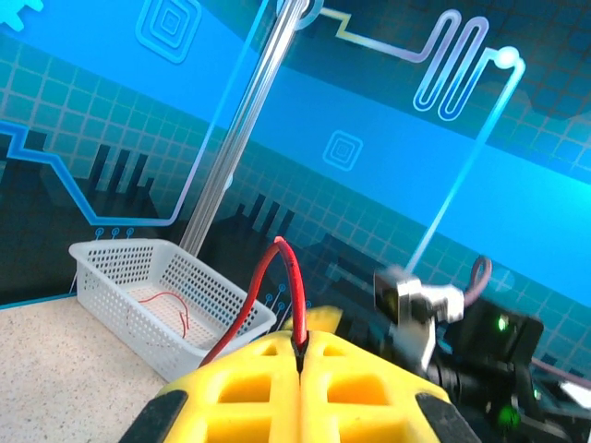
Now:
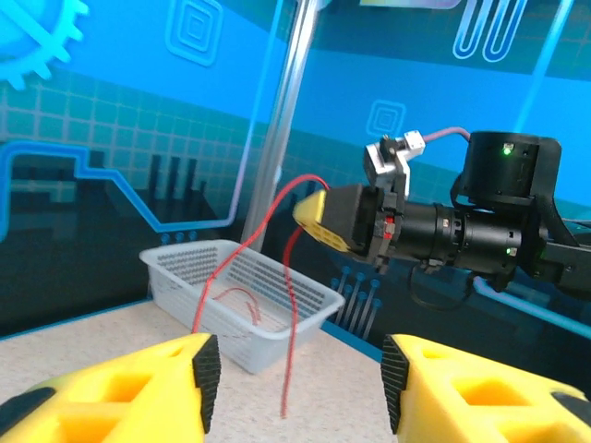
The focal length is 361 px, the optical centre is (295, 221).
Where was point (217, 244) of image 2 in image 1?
[154, 243]
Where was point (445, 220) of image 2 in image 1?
moved
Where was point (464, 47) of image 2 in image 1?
[423, 101]
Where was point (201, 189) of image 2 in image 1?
[147, 186]
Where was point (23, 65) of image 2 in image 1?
out of view
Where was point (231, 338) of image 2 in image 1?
[155, 346]
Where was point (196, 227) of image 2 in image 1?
[135, 224]
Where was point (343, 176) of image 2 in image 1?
[294, 197]
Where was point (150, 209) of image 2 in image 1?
[89, 200]
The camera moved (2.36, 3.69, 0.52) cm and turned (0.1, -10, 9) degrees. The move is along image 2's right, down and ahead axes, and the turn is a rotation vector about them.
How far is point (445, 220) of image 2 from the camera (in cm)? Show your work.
In image 1: it moved, so can't triangulate
Estimated depth: about 31.3 cm
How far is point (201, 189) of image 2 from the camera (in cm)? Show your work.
In image 1: (147, 186)
Lens distortion: small
Corrected for the turn = (147, 186) rotated by (-0.1, 10, -9) degrees = (213, 206)
Parallax in y = 206 - 189 = 17 px
Pixels from centre = 206 - 221 = -15 px
Depth = (focal length * move down - pixels from centre * move ahead) / parallax = (361 * 3.69 - (-15) * 0.52) / 17 = (1332.09 - (-7.8)) / 17 = 1339.89 / 17 = 78.8 cm
